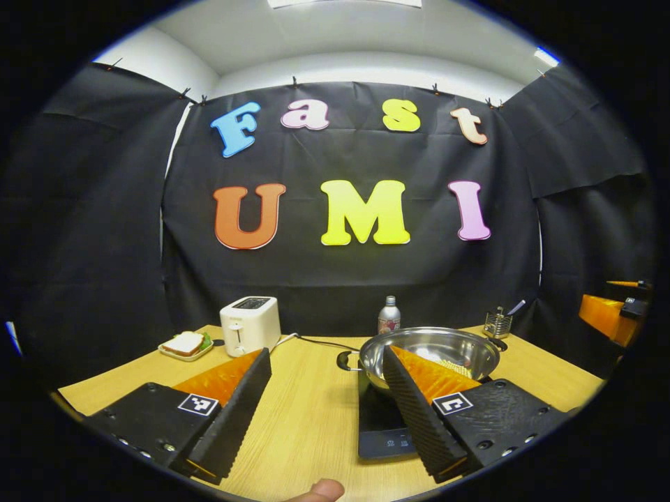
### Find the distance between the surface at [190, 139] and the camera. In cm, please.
~84.7 cm

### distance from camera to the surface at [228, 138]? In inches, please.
~34.3 in

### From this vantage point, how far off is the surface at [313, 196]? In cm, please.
~87.1 cm

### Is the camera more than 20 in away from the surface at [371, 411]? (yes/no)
no

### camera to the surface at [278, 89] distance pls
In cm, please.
~90.4 cm

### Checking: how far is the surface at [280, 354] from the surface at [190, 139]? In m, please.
~1.205 m

